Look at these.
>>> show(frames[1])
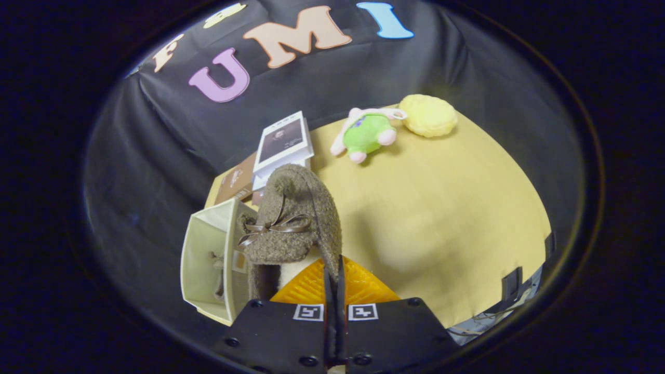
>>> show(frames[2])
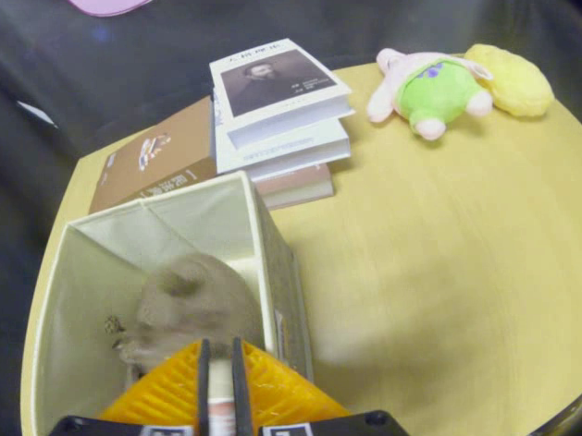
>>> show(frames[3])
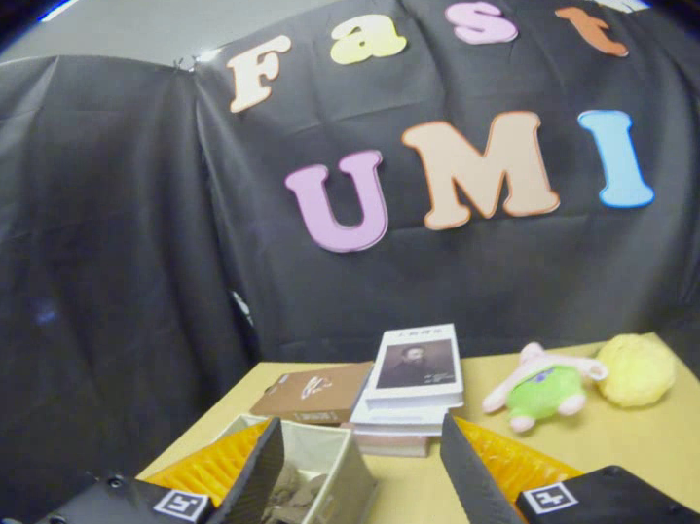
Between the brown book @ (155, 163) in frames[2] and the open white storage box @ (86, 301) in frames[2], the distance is 282 millimetres.
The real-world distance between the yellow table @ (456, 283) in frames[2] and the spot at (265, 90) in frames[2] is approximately 372 millimetres.
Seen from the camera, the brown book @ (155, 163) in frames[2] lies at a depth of 435 millimetres.
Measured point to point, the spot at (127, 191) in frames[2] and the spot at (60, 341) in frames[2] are 311 millimetres apart.
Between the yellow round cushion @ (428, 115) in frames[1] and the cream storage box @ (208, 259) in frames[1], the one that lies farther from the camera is the yellow round cushion.
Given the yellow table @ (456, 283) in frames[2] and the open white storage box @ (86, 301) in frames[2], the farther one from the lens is the yellow table.
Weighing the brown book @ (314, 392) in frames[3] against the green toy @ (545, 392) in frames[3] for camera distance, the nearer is the green toy.
